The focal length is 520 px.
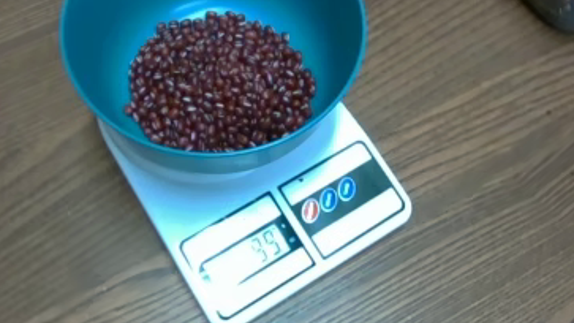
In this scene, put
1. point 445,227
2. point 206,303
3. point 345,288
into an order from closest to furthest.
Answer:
point 206,303 < point 345,288 < point 445,227

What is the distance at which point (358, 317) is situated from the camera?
0.32m

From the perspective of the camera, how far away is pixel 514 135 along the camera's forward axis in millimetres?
389

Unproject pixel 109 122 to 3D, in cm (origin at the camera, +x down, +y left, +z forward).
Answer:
(-1.9, 8.8, 25.4)

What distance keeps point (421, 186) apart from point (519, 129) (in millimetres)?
93

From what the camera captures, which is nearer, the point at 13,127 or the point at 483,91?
the point at 13,127

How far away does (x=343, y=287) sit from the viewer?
13.03 inches

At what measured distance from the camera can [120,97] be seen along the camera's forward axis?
0.33m

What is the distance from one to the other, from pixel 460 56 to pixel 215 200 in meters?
0.23

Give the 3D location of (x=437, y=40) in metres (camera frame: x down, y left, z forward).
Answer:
(-0.096, -0.120, 0.422)

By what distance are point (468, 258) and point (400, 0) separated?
220mm

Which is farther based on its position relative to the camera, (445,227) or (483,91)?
(483,91)

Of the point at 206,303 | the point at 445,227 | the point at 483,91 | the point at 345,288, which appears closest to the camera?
the point at 206,303

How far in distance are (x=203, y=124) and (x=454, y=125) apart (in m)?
0.19

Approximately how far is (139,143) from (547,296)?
0.28 m

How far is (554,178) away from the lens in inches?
14.78

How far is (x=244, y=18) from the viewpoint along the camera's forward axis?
364mm

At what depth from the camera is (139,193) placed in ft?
1.07

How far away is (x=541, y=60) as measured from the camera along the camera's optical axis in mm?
420

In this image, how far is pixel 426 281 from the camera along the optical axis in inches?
13.24

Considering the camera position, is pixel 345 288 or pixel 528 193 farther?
pixel 528 193

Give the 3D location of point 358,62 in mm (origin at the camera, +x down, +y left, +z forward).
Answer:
(-52, -38, 282)

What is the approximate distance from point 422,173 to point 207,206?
6.11 inches
